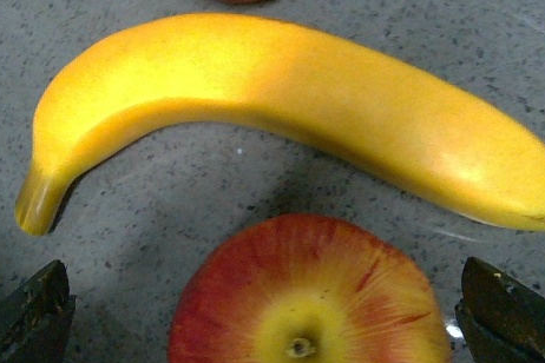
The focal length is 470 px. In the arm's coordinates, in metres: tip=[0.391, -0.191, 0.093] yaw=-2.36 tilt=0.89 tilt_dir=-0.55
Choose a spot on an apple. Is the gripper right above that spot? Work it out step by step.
Apple: at (308, 343)
Where the gripper would land: (261, 270)
Gap right in the image ≈ 0.010 m
Gap up in the image ≈ -0.016 m
Image right, in the arm's axes = (cos(yaw), sin(yaw)) = (cos(-2.36), sin(-2.36)) = (-0.710, -0.704)
Image up, in the arm's axes = (-sin(yaw), cos(yaw)) = (0.704, -0.710)
Move = gap right × image right + gap up × image up = 0.010 × (-0.710, -0.704) + (-0.016) × (0.704, -0.710) = (-0.018, 0.004) m
Target = tip + move = (0.391, -0.191) + (-0.018, 0.004) = (0.373, -0.187) m
Distance to move = √((-0.018)² + 0.004²) = 0.018 m
Lined up (within 0.02 m)? 0.018 < 0.02, so yes
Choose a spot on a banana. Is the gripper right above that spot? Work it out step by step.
Banana: at (308, 107)
Where the gripper would land: (261, 270)
Gap right in the image ≈ 0.012 m
Gap up in the image ≈ 0.054 m
Image right, in the arm's axes = (cos(yaw), sin(yaw)) = (cos(-2.36), sin(-2.36)) = (-0.710, -0.704)
Image up, in the arm's axes = (-sin(yaw), cos(yaw)) = (0.704, -0.710)
Move = gap right × image right + gap up × image up = 0.012 × (-0.710, -0.704) + 0.054 × (0.704, -0.710) = (0.029, -0.047) m
Target = tip + move = (0.391, -0.191) + (0.029, -0.047) = (0.420, -0.238) m
Distance to move = √(0.029² + (-0.047)²) = 0.055 m
Lined up (within 0.02 m)? 0.055 ≥ 0.02, so no
